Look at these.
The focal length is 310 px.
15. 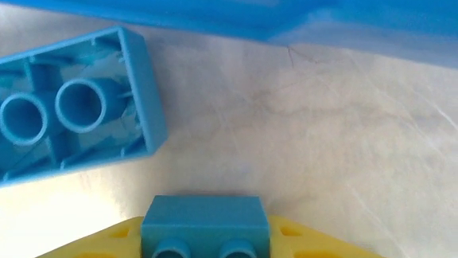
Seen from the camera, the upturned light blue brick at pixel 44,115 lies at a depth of 0.077m.
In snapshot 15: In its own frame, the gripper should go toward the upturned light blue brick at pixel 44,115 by 0.040m to the left and 0.039m up.
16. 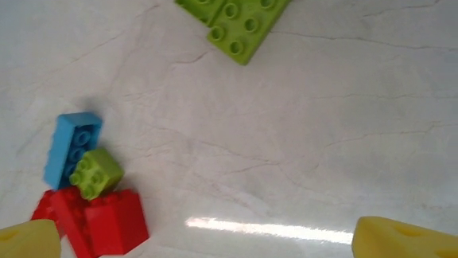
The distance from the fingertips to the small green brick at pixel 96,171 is 0.180m.
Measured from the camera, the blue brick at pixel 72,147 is 0.259m away.
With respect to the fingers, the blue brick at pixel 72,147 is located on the left.
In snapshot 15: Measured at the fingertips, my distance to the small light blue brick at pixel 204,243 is 0.020m.
